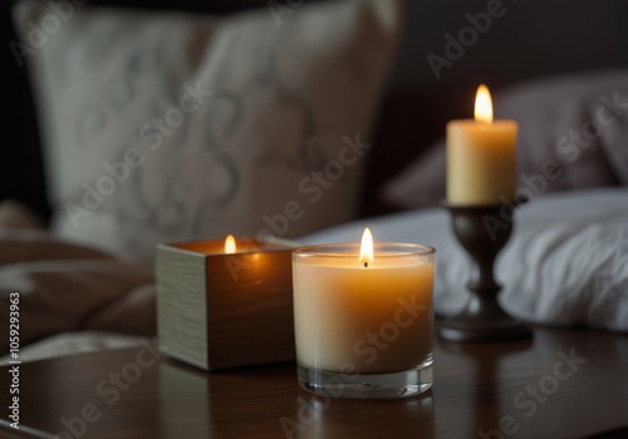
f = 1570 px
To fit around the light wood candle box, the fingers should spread 8.6 cm.
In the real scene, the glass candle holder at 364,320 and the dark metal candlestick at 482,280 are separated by 22.2 cm, point to point.
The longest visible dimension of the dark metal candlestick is 9.6 cm.
